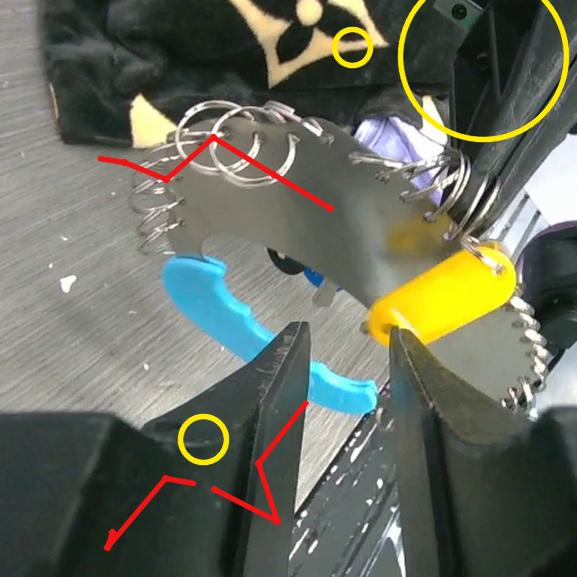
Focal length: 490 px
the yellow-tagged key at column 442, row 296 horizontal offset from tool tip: 2.9 cm right.
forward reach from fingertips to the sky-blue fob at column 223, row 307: 2.9 cm.
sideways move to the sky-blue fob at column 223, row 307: 4.8 cm left.
